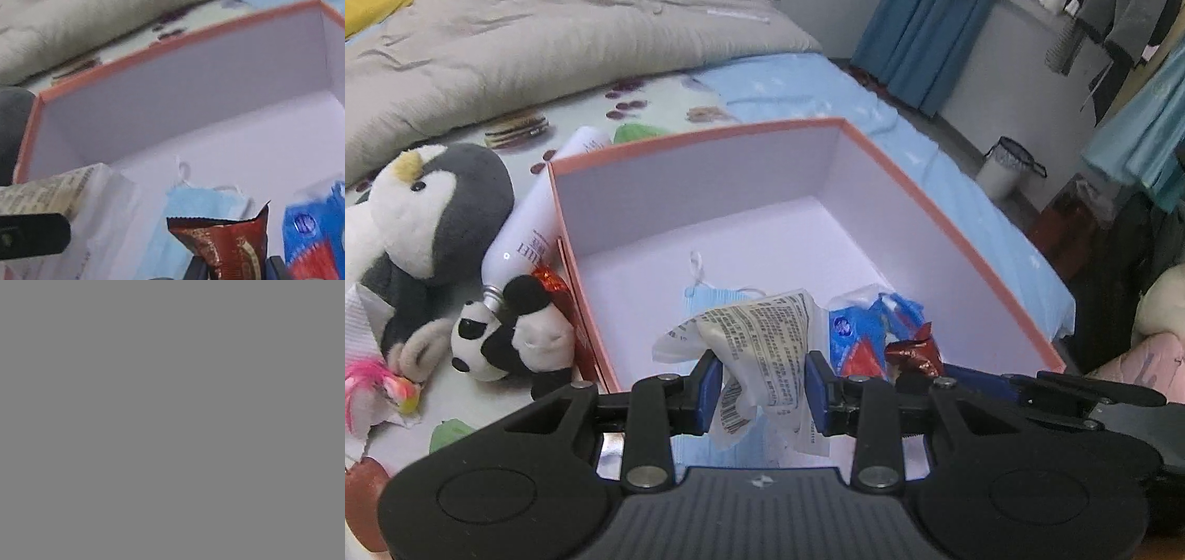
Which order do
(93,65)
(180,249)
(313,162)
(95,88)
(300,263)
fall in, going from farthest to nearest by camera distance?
(93,65), (95,88), (313,162), (180,249), (300,263)

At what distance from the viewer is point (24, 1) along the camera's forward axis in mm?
828

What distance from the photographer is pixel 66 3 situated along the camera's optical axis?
2.131 feet

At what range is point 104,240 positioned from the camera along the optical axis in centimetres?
19.0

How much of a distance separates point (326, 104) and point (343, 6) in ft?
0.817

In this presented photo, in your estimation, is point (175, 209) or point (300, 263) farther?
point (175, 209)

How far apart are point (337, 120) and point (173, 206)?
0.629ft

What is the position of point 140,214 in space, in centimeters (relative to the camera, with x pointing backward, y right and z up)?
(-37.6, -3.2, -7.3)

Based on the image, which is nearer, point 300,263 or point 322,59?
point 300,263

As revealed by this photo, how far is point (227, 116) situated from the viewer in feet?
1.390

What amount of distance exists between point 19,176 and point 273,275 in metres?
0.236

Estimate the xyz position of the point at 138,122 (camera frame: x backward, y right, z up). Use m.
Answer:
(-0.415, -0.037, 0.020)

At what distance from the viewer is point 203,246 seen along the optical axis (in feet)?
0.455

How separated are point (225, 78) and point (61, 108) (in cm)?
17.3

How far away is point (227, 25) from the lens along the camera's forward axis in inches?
14.17

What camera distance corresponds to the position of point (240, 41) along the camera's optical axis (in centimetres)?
36.9

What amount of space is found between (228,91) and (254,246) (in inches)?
11.23

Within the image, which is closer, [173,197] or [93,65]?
[173,197]

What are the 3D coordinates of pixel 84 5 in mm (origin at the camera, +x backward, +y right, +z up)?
(-631, -159, 235)

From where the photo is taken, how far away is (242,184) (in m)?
0.358

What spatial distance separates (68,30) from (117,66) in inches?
12.07

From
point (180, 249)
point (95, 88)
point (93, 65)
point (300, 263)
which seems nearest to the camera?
point (300, 263)

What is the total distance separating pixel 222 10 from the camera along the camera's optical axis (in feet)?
2.055
